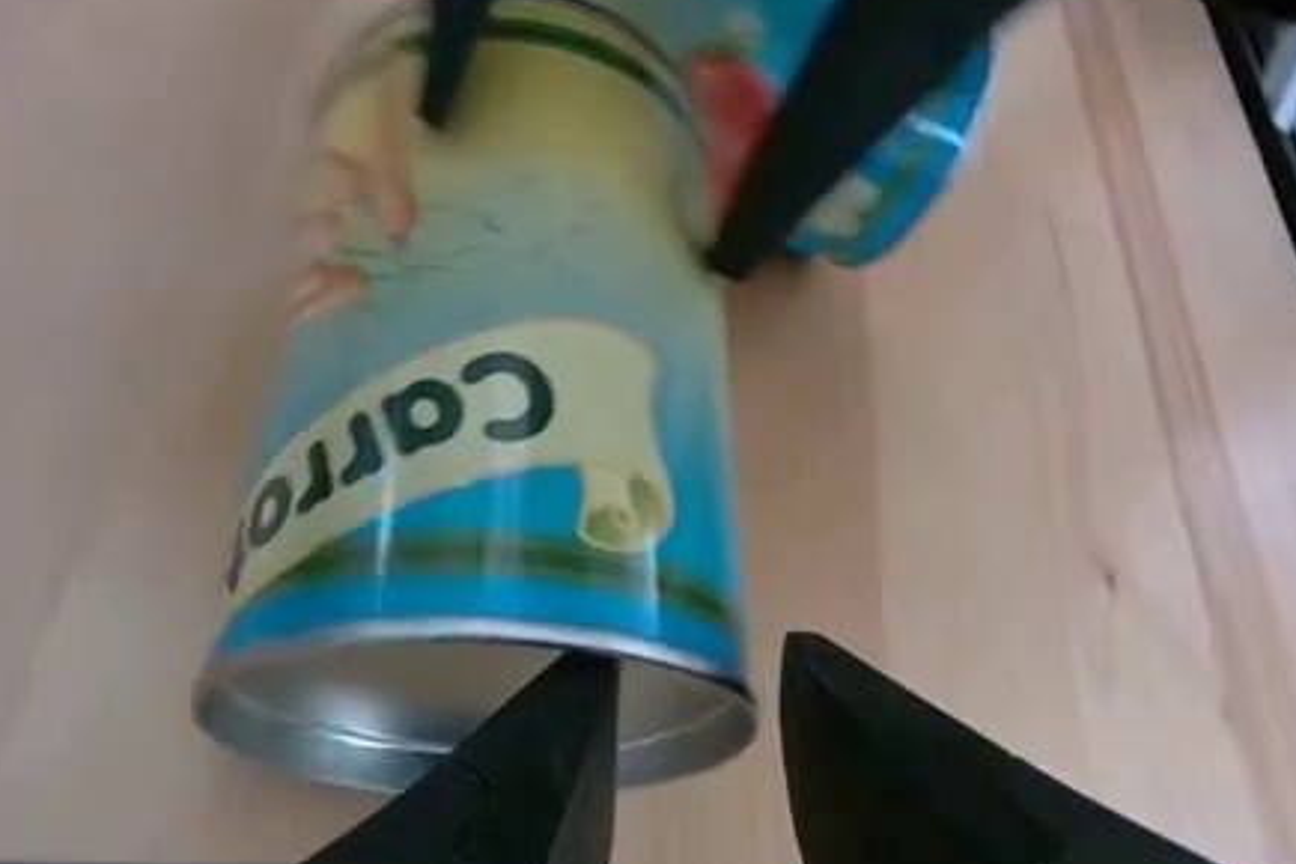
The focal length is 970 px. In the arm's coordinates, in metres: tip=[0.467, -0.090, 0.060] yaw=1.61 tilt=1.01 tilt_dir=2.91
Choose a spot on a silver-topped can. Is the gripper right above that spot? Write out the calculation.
Silver-topped can: pixel (487, 516)
Spot straight below the gripper: (693, 669)
Error right in the image: about -0.028 m
Error up in the image: about 0.008 m
Image right, in the arm's axes = (cos(yaw), sin(yaw)) = (cos(1.61), sin(1.61)) = (-0.039, 0.999)
Image up, in the arm's axes = (-sin(yaw), cos(yaw)) = (-0.999, -0.039)
Move = error right * image right + error up * image up = -0.028 * (-0.039, 0.999) + 0.008 * (-0.999, -0.039) = (-0.007, -0.028) m
Goal = tip + move = (0.467, -0.090) + (-0.007, -0.028) = (0.460, -0.118) m
Distance to move = sqrt((-0.007)^2 + (-0.028)^2) = 0.029 m
Lined up (within 0.02 m)? 0.029 >= 0.02, so no
